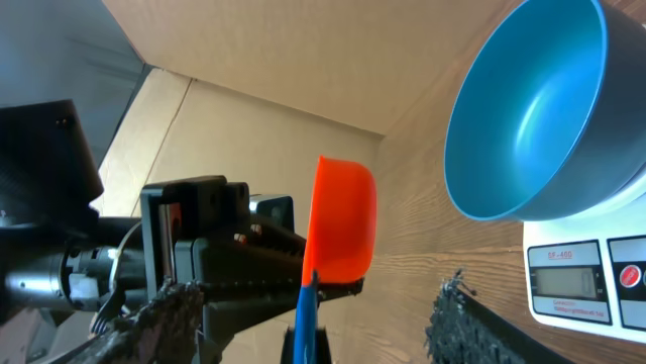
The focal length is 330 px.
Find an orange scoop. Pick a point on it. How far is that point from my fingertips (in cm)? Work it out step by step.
Where the fingertips would meet: pixel (319, 301), depth ≈ 9.5 cm
Orange scoop: pixel (339, 246), depth ≈ 12.3 cm
Forward = object depth - fingertip depth = 12.3 - 9.5 = 2.8 cm
Right of the fingertips ≈ 0.7 cm
Down from the fingertips ≈ -1.0 cm
Distance = sqrt(forward^2 + right^2 + down^2) = sqrt(2.8^2 + 0.7^2 + (-1.0)^2) = 3.1 cm
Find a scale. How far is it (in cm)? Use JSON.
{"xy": [583, 248], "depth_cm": 24.2}
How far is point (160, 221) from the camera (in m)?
0.153
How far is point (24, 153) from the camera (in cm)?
15.8
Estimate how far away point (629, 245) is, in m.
0.212
